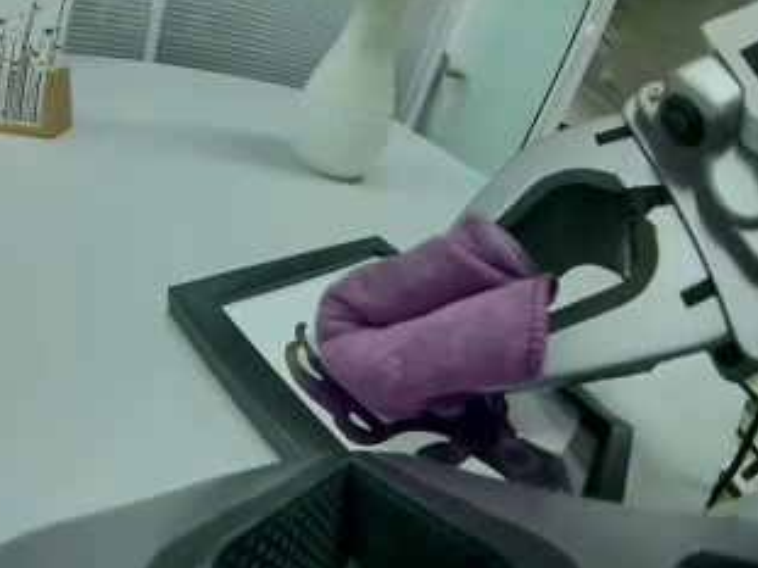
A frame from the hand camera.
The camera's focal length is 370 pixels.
**Question:** length the purple cloth seen at (442, 323) please
Reply in plain English.
**Answer:** around 8 centimetres

**Question:** How broad is the purple cloth seen at (442, 323)? Reply in plain English.
**Answer:** I'd estimate 5 centimetres.

**Question:** Give me the depth of the purple cloth seen at (442, 323). Reply in plain English.
**Answer:** Around 12 centimetres.

